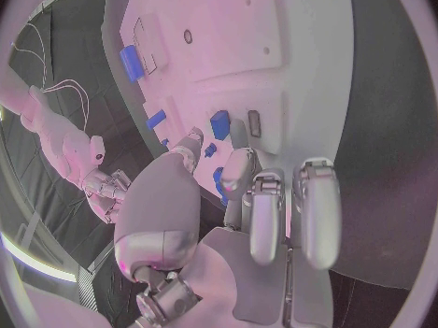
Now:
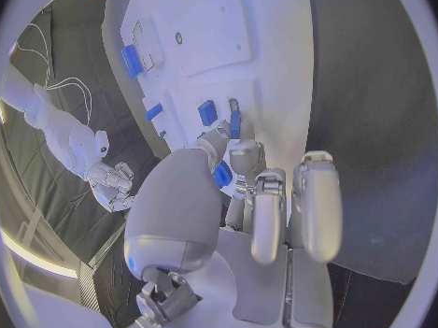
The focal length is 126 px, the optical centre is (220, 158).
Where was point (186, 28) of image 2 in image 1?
[197, 24]
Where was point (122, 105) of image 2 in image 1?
[123, 109]
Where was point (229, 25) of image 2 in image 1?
[255, 23]
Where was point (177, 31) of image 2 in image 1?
[186, 28]
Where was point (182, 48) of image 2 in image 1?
[192, 48]
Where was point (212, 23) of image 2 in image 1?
[232, 19]
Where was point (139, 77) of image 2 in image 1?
[140, 80]
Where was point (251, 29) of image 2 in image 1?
[282, 30]
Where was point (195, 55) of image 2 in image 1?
[208, 57]
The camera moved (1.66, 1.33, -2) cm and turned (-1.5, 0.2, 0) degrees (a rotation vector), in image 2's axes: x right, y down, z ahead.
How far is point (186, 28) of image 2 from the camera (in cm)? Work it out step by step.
Match in image 1: (197, 24)
Lens distortion: too large to triangulate
Depth by eye: about 10.9 cm
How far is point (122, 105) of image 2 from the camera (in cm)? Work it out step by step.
Match in image 1: (123, 109)
Lens distortion: too large to triangulate
Depth by eye: about 82.5 cm
